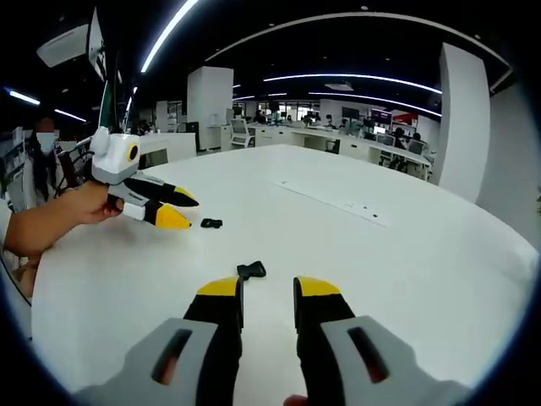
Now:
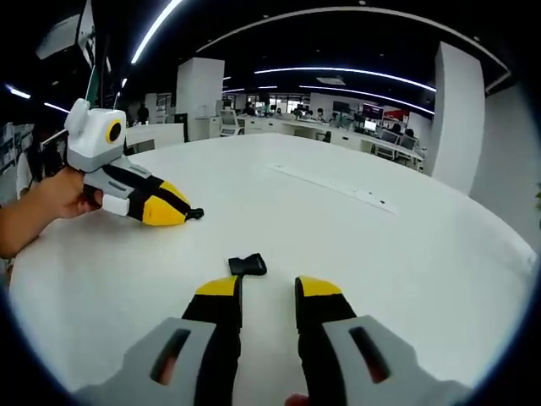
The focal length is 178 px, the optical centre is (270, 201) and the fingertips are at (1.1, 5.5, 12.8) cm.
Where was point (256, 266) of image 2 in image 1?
[258, 270]
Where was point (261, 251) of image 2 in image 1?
[262, 259]
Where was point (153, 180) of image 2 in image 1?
[167, 187]
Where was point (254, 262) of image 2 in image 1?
[256, 268]
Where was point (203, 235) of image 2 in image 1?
[212, 242]
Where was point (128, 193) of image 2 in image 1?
[144, 202]
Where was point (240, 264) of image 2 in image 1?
[245, 270]
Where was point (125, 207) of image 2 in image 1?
[141, 213]
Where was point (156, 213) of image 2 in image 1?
[167, 219]
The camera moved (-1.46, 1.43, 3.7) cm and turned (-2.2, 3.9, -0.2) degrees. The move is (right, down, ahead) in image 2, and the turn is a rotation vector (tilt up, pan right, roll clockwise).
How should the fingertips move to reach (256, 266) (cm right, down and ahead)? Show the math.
Match in image 1: (258, 270)
Lens distortion: too large to triangulate
Depth ~ 13.9 cm
Right of the camera ~ -1.1 cm
Down from the camera ~ 5.3 cm
Offset = (right, down, depth) - fingertips = (-1.1, 5.3, 13.9) - (1.1, 5.5, 12.8) = (-2.2, -0.2, 1.1) cm
Would closing now pinch that exact spot? maybe
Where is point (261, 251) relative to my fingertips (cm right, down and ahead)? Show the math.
Match in image 1: (262, 259)
Lens distortion: small
Without the rotation = (262, 259) rotated by (2.2, -3.9, 0.2) degrees = (250, 252)
Shift in x = 250 - 261 = -11 px
Pixels from centre = 250 - 270 = -20 px
Depth = (focal length * move right - pixels from centre * move ahead) / shift = (178 * (-1.46) - (-20) * 3.7) / (-11) = (-259.88 - (-74)) / (-11) = -185.88 / (-11) = 16.9 cm
Right of the camera ~ -0.8 cm
Down from the camera ~ 5.0 cm
Offset = (right, down, depth) - fingertips = (-0.8, 5.0, 16.9) - (1.1, 5.5, 12.8) = (-1.9, -0.5, 4.1) cm
Would closing now pinch that exact spot? no
